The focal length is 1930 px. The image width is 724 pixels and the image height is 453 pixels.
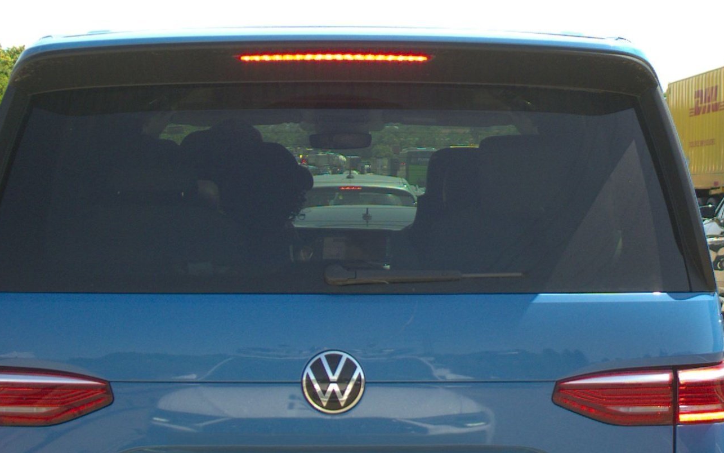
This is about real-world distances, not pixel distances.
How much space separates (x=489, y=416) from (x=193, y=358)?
628mm

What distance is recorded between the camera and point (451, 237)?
4.16 meters

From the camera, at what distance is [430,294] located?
4040 millimetres

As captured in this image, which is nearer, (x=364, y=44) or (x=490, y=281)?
(x=490, y=281)

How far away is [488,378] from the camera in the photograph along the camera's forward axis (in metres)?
4.02

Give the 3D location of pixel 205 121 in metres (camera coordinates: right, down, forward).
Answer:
(-0.33, -0.22, 4.09)

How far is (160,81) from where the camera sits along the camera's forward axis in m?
4.08

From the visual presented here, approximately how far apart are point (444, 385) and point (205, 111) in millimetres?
768

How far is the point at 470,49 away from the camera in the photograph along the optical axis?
14.3 feet

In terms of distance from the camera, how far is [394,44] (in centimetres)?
444

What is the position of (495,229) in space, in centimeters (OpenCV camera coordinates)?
(29, 1, 414)

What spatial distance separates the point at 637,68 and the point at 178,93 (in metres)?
0.99

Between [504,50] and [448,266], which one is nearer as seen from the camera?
[448,266]

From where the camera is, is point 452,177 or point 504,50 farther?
point 504,50

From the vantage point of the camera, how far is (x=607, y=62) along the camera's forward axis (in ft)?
13.6

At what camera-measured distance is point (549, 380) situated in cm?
402

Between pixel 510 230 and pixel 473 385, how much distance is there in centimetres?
36

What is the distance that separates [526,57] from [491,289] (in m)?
0.50

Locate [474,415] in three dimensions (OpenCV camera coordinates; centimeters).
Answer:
(23, 39, 401)

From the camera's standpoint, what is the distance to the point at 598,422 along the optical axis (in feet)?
13.3

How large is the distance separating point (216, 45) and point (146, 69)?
18.8 inches
